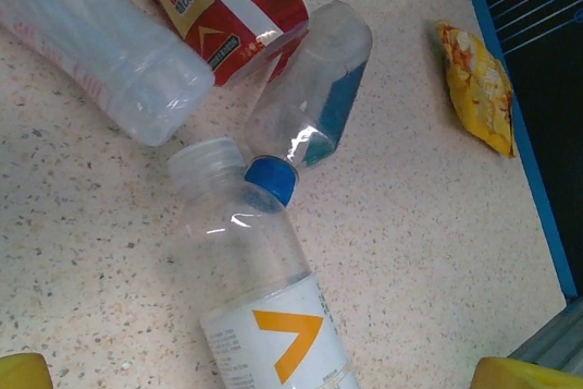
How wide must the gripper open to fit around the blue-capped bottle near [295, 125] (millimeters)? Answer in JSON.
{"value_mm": 50}
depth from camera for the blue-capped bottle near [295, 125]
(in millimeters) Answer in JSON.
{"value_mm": 250}
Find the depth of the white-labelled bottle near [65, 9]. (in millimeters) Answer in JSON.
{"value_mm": 182}
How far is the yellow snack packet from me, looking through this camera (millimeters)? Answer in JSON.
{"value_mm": 473}
